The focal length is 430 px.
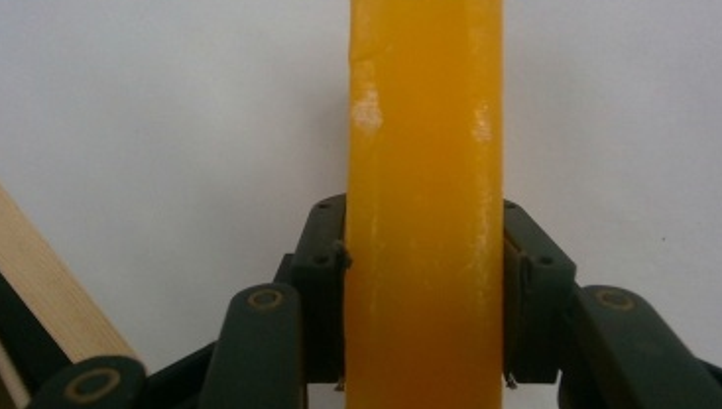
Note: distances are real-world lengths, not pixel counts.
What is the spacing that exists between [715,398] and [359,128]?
66mm

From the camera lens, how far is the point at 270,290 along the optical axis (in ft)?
0.246

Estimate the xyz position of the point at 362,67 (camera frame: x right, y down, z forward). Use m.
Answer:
(0.000, -0.026, 0.083)

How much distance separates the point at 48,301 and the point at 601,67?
20.3 cm

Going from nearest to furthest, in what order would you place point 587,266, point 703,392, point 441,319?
point 703,392, point 441,319, point 587,266

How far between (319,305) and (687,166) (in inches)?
5.19

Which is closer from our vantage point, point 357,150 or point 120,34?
point 357,150

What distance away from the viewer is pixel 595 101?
0.453ft

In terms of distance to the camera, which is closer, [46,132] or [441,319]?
[441,319]

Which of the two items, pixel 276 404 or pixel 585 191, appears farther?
pixel 585 191

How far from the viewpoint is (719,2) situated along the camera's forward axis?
5.37 inches

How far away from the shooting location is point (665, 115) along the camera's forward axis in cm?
13.6

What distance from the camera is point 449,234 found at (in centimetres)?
8.0

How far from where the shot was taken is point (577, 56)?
0.456 ft

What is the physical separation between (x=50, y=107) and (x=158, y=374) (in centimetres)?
13.0

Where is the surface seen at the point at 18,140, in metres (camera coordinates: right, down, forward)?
(-0.118, -0.022, 0.151)

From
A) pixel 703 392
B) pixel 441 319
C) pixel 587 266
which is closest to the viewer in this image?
pixel 703 392

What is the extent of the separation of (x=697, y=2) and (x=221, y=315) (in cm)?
19.0

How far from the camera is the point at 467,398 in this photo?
7.9 centimetres

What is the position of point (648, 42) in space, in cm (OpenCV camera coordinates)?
(9.5, -5.4, 13.7)

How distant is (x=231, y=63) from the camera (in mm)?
148

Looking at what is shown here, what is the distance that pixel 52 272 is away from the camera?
15.0cm

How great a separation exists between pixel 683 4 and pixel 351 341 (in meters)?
0.153
